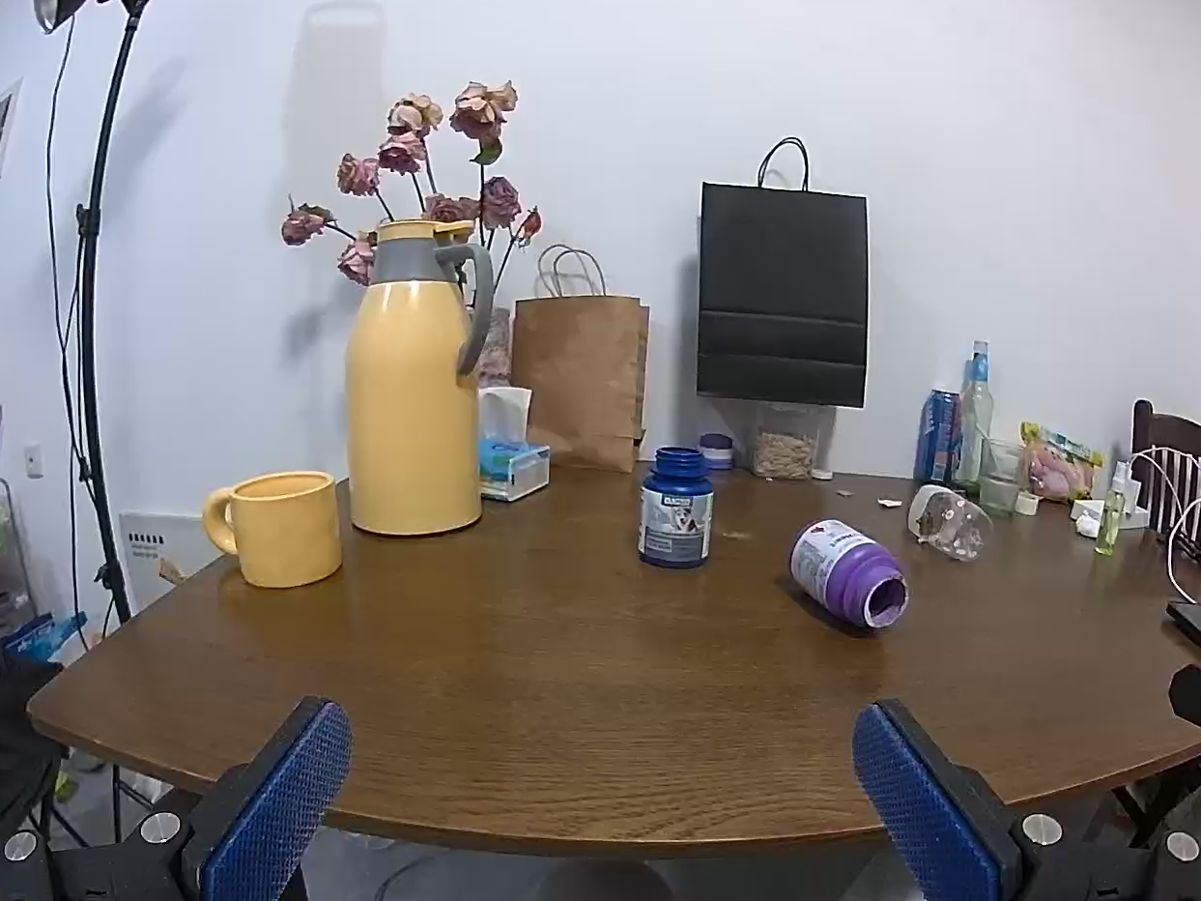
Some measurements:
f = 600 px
### To move the yellow cup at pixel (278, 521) toward the middle of the image, do I slide it left or right?
Right.

### Reading the scene right to left like a line of text, which comes first, the tall yellow jug or the blue plastic jar?
The blue plastic jar.

### If the tall yellow jug and the blue plastic jar exchange spots in this image, where does the blue plastic jar sit relative to the tall yellow jug, right or left?
Left.

### If a lid made to fit the blue plastic jar were put over the tall yellow jug, would it be too small?
Yes.

